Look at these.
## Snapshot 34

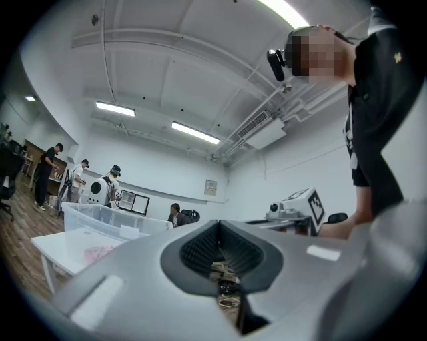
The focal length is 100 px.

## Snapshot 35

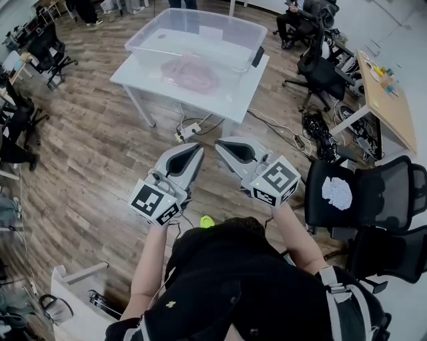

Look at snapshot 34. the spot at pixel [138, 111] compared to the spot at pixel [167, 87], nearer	the spot at pixel [167, 87]
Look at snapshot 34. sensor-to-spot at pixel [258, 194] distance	2.4 meters
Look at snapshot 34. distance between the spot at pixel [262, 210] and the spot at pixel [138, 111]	3.9 meters
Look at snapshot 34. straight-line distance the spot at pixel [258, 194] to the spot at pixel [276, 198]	0.5 meters
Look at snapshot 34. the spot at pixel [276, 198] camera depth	1.9 meters
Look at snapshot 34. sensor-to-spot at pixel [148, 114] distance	2.1 meters
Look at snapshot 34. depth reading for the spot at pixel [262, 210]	2.1 meters
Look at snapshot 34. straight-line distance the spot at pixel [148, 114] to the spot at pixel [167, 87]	0.9 meters
